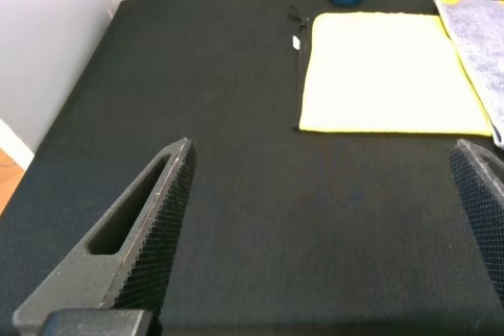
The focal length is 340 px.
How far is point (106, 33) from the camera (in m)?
0.55
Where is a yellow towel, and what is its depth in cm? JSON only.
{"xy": [387, 73], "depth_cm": 47.0}
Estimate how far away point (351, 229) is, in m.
0.33
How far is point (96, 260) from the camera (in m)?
0.07
